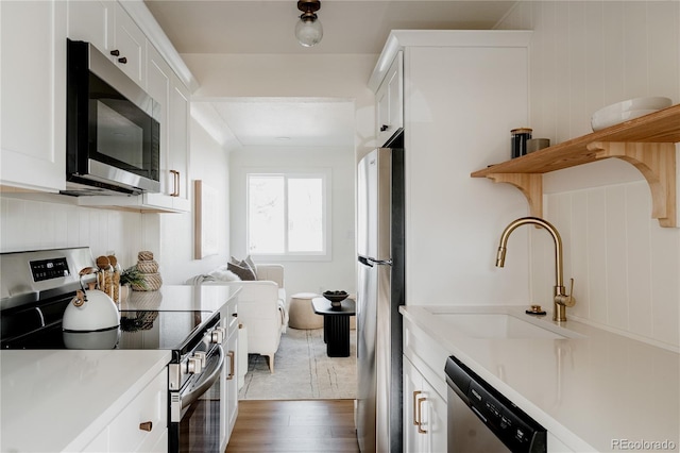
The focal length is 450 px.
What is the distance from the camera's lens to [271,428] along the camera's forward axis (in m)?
2.92

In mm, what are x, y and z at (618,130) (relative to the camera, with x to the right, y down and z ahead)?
(731, -252, 1182)

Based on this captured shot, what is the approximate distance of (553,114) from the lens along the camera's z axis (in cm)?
202

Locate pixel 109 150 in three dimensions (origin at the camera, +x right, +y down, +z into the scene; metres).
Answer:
(-0.81, -0.27, 1.58)

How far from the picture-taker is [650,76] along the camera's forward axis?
1.45 m

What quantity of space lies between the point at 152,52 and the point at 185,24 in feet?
1.54

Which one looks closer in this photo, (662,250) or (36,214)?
(662,250)

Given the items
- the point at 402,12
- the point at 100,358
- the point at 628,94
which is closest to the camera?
the point at 100,358

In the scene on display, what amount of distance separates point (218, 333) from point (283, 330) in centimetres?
282

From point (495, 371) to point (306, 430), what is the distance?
6.88 feet

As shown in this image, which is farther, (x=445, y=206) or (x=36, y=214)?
(x=445, y=206)

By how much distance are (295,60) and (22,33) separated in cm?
207

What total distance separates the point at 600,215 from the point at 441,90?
0.95 meters

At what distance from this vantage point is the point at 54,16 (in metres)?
1.33

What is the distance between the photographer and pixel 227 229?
21.4 ft

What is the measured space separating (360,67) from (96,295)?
2.22 m

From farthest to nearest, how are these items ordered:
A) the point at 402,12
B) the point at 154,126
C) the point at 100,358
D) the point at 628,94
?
the point at 402,12, the point at 154,126, the point at 628,94, the point at 100,358

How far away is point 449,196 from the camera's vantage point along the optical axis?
2.24 m

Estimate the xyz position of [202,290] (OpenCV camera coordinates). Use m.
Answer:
(-0.83, 0.39, 2.73)

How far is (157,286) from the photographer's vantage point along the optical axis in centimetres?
275

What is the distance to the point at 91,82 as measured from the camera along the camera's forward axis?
1448mm

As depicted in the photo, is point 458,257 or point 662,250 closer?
point 662,250

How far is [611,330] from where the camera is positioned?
1637 mm
